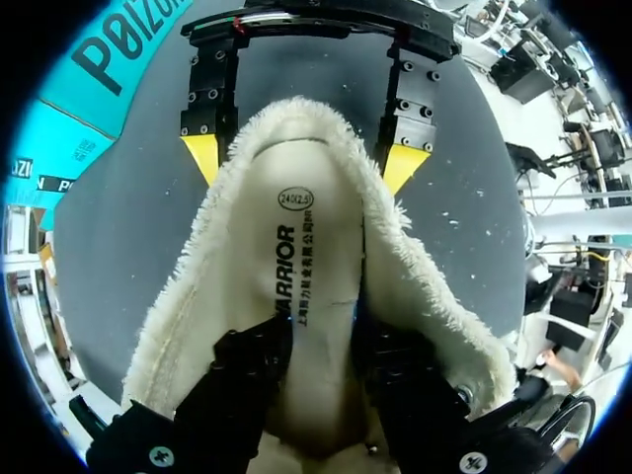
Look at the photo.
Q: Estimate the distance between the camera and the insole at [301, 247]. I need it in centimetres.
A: In camera coordinates, the insole at [301, 247] has a depth of 10.8 centimeters.
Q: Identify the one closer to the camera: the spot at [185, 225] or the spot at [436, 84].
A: The spot at [185, 225] and the spot at [436, 84] differ in depth, and the closer of them is the spot at [436, 84].
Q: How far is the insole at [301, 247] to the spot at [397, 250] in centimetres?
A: The Euclidean distance from the insole at [301, 247] to the spot at [397, 250] measures 5.1 centimeters.
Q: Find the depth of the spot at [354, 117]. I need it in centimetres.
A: The camera is separated from the spot at [354, 117] by 12.3 centimeters.
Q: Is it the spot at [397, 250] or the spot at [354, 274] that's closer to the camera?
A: In this photo, of the spot at [397, 250] and the spot at [354, 274], the one closer to the camera is the spot at [397, 250].
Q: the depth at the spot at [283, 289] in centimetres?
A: In camera coordinates, the spot at [283, 289] has a depth of 10.8 centimeters.
